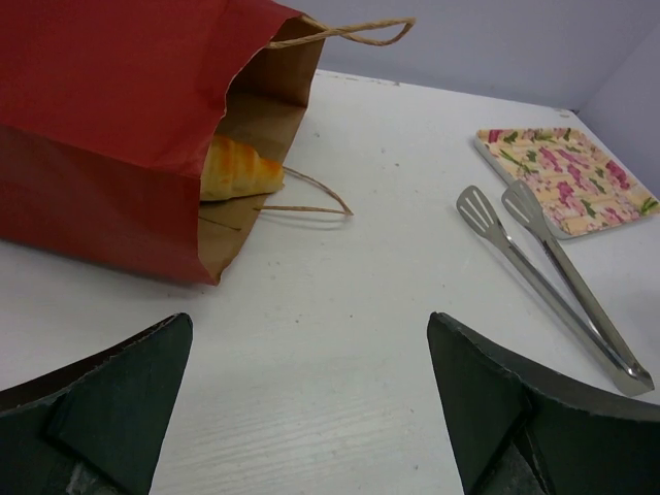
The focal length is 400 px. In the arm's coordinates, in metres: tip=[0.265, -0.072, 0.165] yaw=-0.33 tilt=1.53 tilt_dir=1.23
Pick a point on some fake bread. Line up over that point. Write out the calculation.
Fake bread: pixel (239, 168)
Going straight down, the gripper lands at: (254, 431)
Error right in the picture ≈ -0.044 m
Error up in the picture ≈ 0.210 m
Picture right, in the arm's axes = (cos(yaw), sin(yaw)) = (cos(-0.33), sin(-0.33)) = (0.946, -0.324)
Picture up, in the arm's axes = (-sin(yaw), cos(yaw)) = (0.324, 0.946)
Move = error right * picture right + error up * picture up = -0.044 * (0.946, -0.324) + 0.210 * (0.324, 0.946) = (0.026, 0.213) m
Goal = tip + move = (0.265, -0.072) + (0.026, 0.213) = (0.291, 0.141) m
Length of the move = sqrt(0.026^2 + 0.213^2) = 0.215 m
Already lined up (within 0.02 m)? 0.215 >= 0.02, so no
